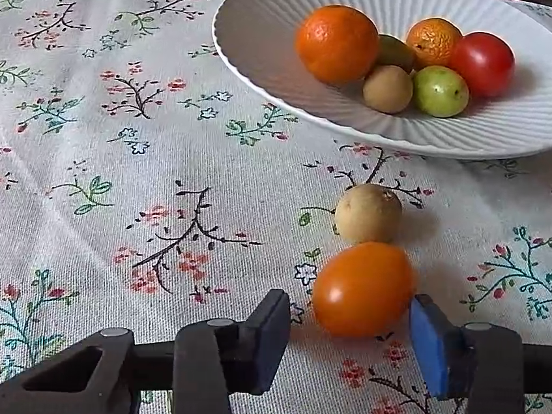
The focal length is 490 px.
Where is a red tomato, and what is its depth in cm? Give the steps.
Location: (481, 58)
Edges: (463, 37), (506, 89)
Apparent size = sqrt((506 - 463)**2 + (89 - 37)**2) = 67 px
True size ~ 3.5 cm
Depth = focal length * true size / apparent size = 490 * 3.5 / 67 = 25.6 cm
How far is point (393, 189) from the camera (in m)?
0.214
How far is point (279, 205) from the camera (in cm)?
19.8
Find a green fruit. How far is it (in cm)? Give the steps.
Location: (441, 90)
Edges: (414, 91), (468, 91)
Apparent size = 468 - 414 = 54 px
True size ~ 2.8 cm
Depth = focal length * true size / apparent size = 490 * 2.8 / 54 = 25.4 cm
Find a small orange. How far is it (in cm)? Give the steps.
Location: (336, 40)
Edges: (309, 15), (367, 73)
Apparent size = sqrt((367 - 309)**2 + (73 - 15)**2) = 82 px
True size ~ 4.0 cm
Depth = focal length * true size / apparent size = 490 * 4.0 / 82 = 23.9 cm
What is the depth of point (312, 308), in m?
0.167
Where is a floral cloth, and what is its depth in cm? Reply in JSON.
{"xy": [61, 167], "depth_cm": 19.2}
